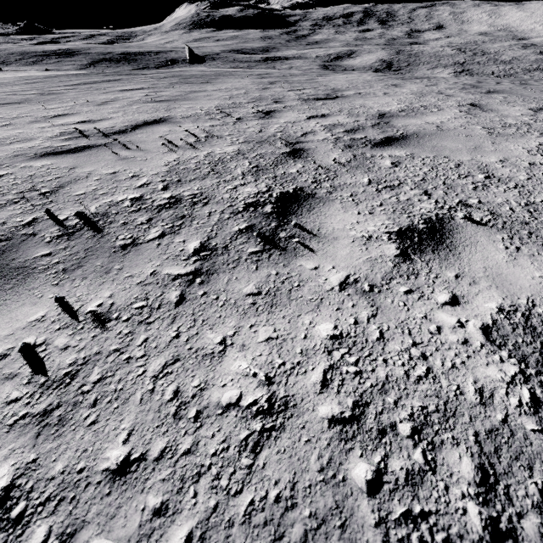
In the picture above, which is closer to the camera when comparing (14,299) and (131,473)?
(131,473)

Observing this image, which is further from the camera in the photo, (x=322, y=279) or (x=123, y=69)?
(x=123, y=69)

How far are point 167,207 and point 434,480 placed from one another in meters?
2.28

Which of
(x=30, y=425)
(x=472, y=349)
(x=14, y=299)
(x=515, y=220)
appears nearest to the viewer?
(x=30, y=425)

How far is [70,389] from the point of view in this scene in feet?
3.51

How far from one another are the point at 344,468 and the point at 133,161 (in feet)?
11.3

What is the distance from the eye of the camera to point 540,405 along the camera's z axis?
97 centimetres

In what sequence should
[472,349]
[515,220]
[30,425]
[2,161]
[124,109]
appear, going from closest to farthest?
[30,425] → [472,349] → [515,220] → [2,161] → [124,109]

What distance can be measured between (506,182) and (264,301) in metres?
2.59

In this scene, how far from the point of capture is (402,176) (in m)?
2.65

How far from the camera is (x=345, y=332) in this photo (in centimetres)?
124

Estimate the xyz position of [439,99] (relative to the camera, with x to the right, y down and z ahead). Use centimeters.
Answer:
(379, -387, 611)

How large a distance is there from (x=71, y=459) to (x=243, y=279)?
3.27ft

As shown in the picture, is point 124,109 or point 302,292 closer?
point 302,292

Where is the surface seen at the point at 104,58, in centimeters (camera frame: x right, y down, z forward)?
(-4717, -6037, 7681)

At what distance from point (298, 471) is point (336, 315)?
669mm

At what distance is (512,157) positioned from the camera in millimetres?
3008

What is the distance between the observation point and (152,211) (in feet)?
7.19

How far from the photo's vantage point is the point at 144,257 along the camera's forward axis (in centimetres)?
173

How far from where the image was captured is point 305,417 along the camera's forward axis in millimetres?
961

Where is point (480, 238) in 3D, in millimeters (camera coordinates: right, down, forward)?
(1372, -214, 1781)

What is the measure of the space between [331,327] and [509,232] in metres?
1.54

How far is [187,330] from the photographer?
1273mm
